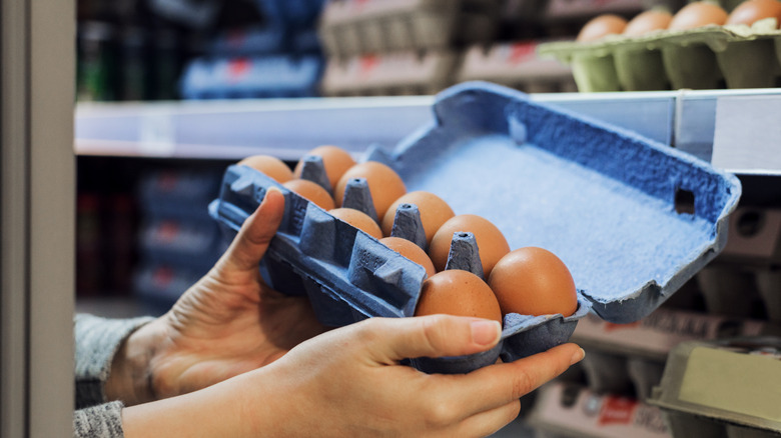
Please check if the egg shell at [534, 283]'s width goes beyond 9.4 cm. (yes/no)
no
In terms of distance to the camera, which is greater: the egg shell at [534, 283] or the blue egg carton at [530, 198]?
the blue egg carton
Tell me how long the blue egg carton at [530, 198] is, end to end. I need it in cm.
28.5 cm
